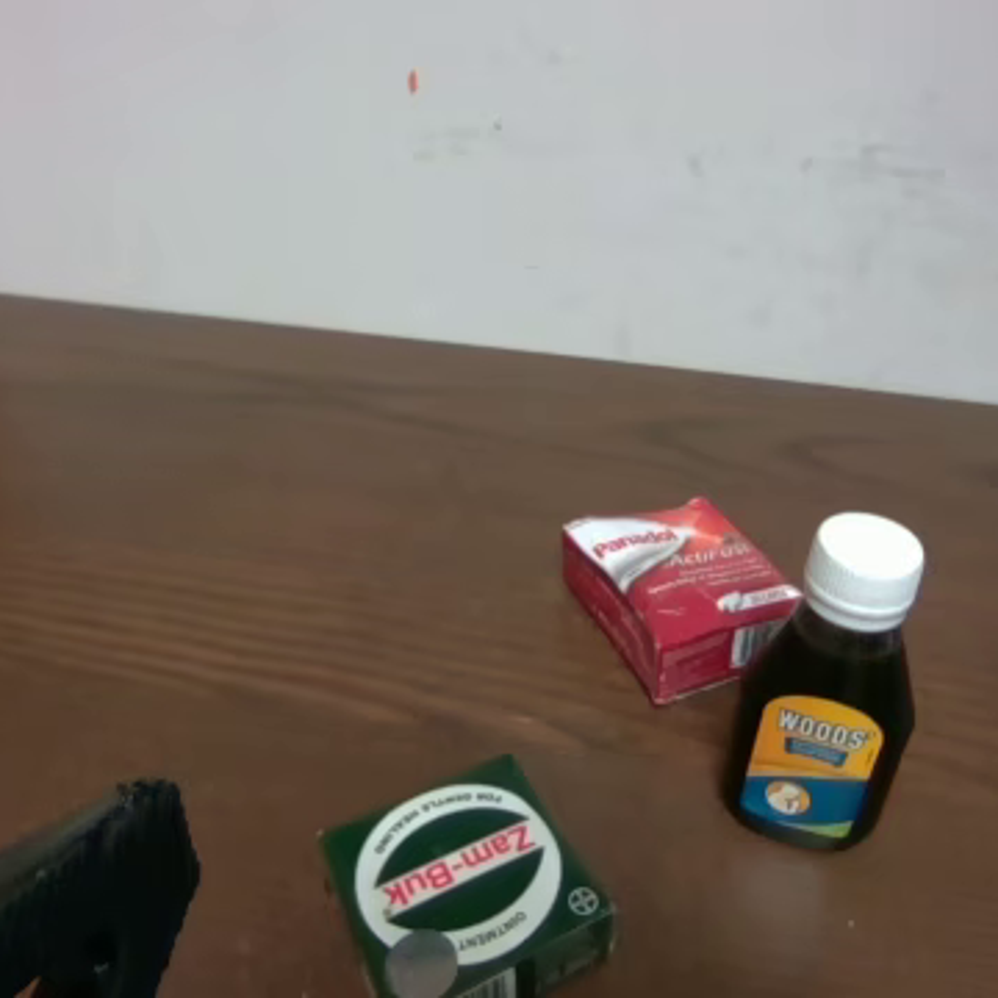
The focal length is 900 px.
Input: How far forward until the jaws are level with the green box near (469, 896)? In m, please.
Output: roughly 0.098 m
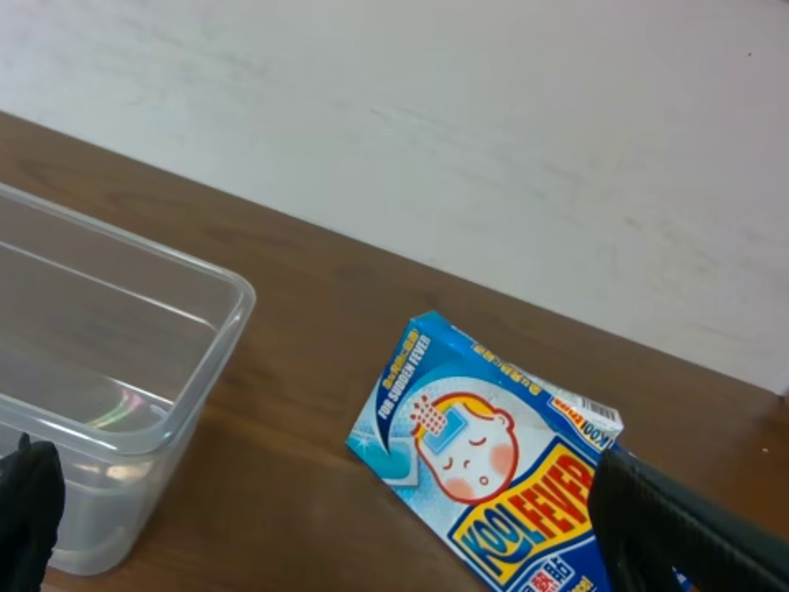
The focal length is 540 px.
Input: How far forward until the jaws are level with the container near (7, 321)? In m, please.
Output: roughly 0.216 m
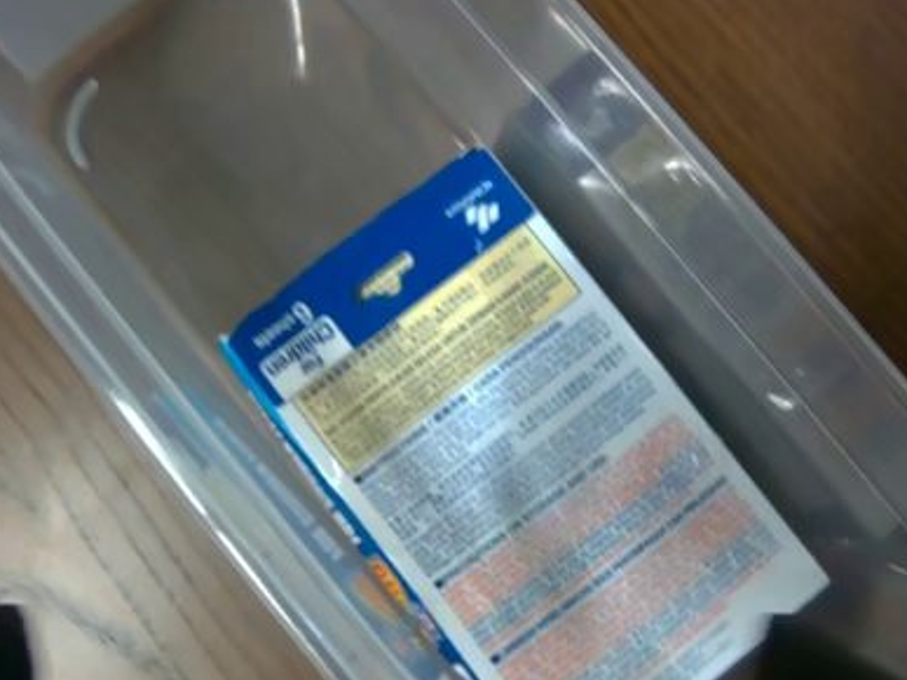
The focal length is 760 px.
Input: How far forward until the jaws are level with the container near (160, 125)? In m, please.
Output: roughly 0.208 m
